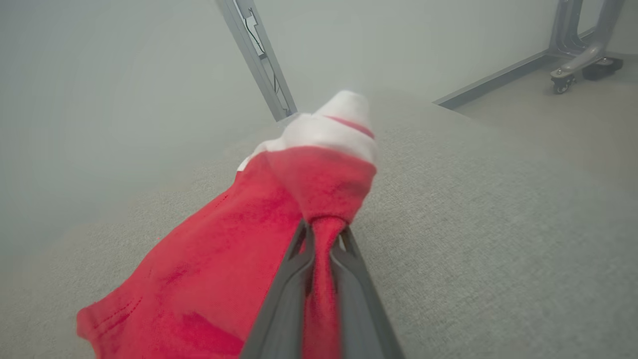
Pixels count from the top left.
pixel (106, 224) depth: 334 millimeters
camera-to-pixel (392, 105) distance: 316 millimeters
farther from camera (pixel (131, 176) vs pixel (79, 47)): pixel (131, 176)
pixel (54, 80) distance from lens: 486 millimeters
pixel (154, 92) camera range: 562 millimeters
